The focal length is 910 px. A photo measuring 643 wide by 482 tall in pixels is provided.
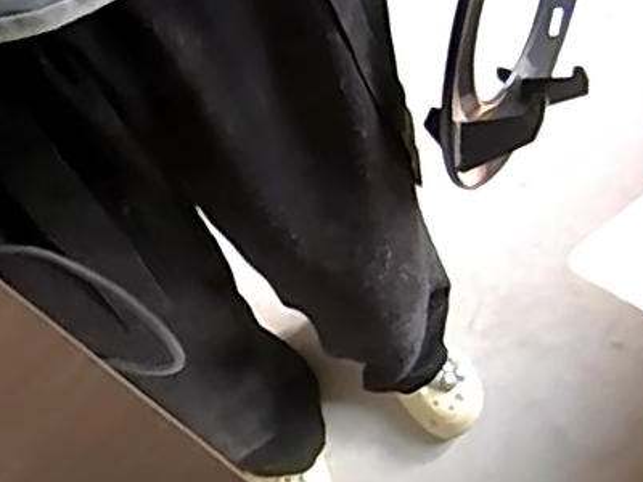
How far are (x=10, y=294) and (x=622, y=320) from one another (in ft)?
3.14

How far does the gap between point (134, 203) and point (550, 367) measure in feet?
2.76

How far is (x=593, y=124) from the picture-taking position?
1.38 m

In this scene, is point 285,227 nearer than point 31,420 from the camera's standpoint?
No

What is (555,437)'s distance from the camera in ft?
3.89

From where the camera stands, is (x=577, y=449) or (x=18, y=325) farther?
(x=577, y=449)

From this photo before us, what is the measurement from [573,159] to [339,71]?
94.4cm

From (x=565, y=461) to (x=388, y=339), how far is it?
0.47 meters

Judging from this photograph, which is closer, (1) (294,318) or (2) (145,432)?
(2) (145,432)

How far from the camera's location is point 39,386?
0.41 m

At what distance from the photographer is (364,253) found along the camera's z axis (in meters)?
0.66

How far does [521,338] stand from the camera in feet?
4.05

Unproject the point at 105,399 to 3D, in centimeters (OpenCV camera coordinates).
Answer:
(-9.7, 7.1, 41.1)

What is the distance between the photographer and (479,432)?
1.20 metres

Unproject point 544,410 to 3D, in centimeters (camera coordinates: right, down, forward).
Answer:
(29.3, 22.4, 119.6)

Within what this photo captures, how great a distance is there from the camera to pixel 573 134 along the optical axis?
1.38 metres

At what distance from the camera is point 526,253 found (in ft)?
4.31

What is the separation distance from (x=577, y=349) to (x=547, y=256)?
0.464ft

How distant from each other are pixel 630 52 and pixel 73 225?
1.18m

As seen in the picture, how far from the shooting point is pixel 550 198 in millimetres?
1348

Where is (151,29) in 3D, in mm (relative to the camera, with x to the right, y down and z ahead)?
(-73, -91, 396)

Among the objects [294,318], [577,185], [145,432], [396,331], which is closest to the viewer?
[145,432]

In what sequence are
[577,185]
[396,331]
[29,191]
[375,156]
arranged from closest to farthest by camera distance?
[29,191] → [375,156] → [396,331] → [577,185]
